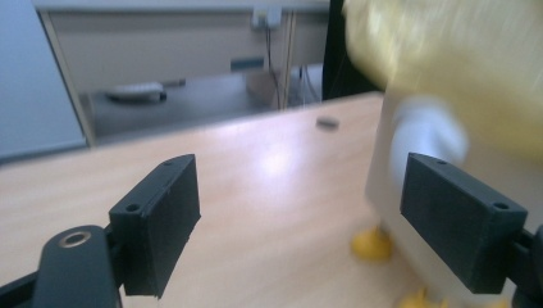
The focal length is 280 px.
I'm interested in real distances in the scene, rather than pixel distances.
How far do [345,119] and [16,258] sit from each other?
0.56 meters

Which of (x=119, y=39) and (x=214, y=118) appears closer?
(x=119, y=39)

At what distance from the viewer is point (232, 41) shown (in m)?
1.48

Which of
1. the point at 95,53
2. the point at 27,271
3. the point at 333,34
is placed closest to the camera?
the point at 27,271

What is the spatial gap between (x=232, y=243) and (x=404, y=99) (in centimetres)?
23.1

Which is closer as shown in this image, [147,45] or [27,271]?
[27,271]

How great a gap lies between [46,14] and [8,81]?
310mm

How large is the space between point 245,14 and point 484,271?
1.57 meters

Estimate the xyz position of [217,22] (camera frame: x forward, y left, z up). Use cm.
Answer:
(139.3, 27.7, 66.1)

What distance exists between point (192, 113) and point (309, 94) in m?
0.81

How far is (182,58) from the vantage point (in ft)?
4.62

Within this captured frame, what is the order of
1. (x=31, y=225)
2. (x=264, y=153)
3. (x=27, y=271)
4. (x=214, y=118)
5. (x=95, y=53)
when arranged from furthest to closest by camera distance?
(x=214, y=118) → (x=95, y=53) → (x=264, y=153) → (x=31, y=225) → (x=27, y=271)

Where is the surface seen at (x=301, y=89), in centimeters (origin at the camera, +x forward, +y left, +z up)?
(203.1, -21.4, 47.3)

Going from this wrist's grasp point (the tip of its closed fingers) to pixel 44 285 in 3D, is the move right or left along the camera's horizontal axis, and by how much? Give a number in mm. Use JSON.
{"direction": "left", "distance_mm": 50}

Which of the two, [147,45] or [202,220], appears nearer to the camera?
[202,220]

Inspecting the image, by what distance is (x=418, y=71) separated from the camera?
0.17 m

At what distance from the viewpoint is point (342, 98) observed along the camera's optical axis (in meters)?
1.62

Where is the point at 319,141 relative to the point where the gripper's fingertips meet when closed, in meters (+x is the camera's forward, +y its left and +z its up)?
(0.404, -0.078, 0.030)

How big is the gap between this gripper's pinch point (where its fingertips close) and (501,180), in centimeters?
14.7

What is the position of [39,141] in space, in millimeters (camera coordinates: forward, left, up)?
(1269, 1073, 57)

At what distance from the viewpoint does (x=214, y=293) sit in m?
0.27

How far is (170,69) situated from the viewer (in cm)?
141.4

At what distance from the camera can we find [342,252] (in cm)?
31.7

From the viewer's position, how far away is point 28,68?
1115mm

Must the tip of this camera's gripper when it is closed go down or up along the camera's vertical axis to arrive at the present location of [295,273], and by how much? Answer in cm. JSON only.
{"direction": "down", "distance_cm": 11.8}

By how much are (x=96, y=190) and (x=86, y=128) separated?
3.953 feet

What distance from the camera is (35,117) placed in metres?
1.21
